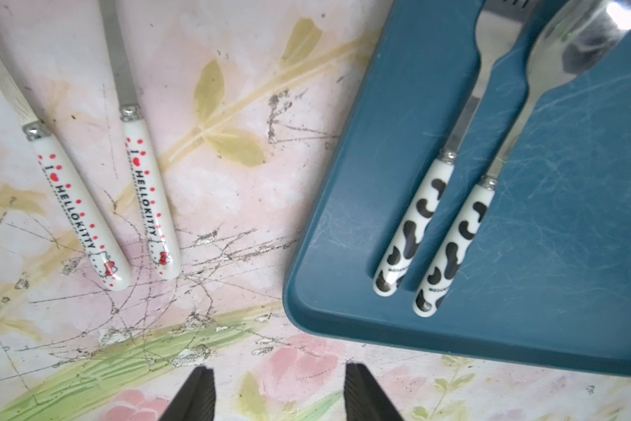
> Is the Hello Kitty fork @ (70, 203) leftward or rightward of the gripper?
Left
> Estimate the vertical offset, in the gripper's own frame, from the end-effector axis to the Hello Kitty fork @ (70, 203). (in metres)
0.025m up
> gripper pushed 0.03m where it points... still short of the Hello Kitty fork @ (70, 203)? (Y/N)
Y
